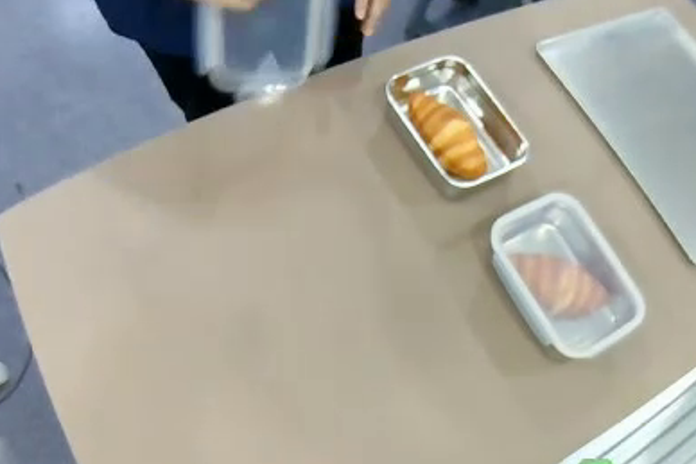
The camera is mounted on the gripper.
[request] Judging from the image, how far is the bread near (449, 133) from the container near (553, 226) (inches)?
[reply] 7.0 in
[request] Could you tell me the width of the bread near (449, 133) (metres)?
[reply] 0.058 m
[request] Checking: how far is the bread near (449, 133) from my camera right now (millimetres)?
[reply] 794 mm
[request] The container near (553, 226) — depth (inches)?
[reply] 31.9 in
